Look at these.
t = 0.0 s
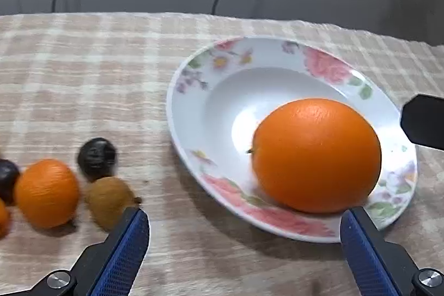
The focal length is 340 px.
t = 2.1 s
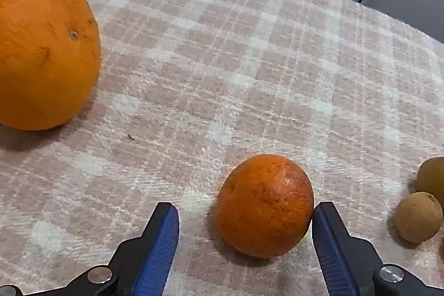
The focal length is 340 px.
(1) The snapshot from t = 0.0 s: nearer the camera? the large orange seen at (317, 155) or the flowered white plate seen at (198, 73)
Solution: Of the large orange seen at (317, 155) and the flowered white plate seen at (198, 73), the one in front from the camera's view is the large orange.
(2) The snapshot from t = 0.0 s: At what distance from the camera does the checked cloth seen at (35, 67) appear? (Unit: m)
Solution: The z-distance from the camera to the checked cloth seen at (35, 67) is 0.234 m.
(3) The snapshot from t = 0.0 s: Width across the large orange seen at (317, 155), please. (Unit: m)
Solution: The width across the large orange seen at (317, 155) works out to 0.074 m.
